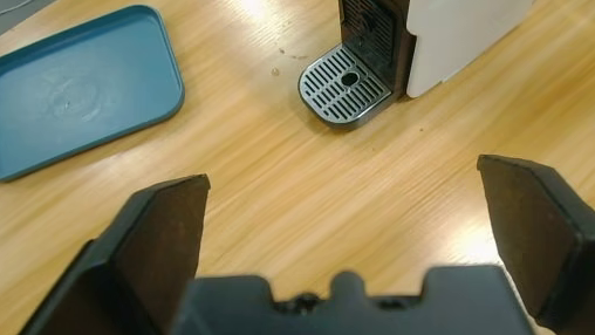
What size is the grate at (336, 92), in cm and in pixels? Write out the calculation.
Actual size ≈ 7.4 cm
Edges: (316, 113), (364, 65)
Size in the image = sqrt((364 - 316)^2 + (113 - 65)^2) = 68 px
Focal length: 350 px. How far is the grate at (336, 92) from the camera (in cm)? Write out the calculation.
Depth = focal length * actual size / size in the image = 350 * 7.4 / 68 = 38.1 cm
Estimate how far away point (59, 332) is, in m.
0.06
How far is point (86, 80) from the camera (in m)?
0.41
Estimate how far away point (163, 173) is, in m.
0.37
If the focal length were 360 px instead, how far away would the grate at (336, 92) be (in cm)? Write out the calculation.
Depth = focal length * actual size / size in the image = 360 * 7.4 / 68 = 39.2 cm
